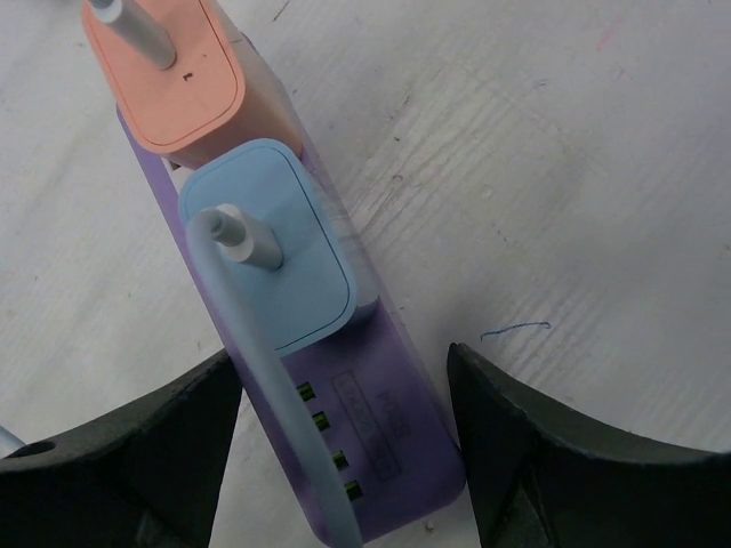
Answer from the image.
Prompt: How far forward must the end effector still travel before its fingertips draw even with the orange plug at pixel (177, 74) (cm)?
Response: Approx. 1.1cm.

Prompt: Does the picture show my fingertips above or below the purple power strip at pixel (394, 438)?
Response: The fingertips appear above the purple power strip at pixel (394, 438) in the picture.

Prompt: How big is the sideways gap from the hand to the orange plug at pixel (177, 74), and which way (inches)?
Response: Best guess: 1.3in to the left.

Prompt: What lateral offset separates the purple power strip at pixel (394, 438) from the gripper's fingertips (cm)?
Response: From here, 1.4cm to the right.

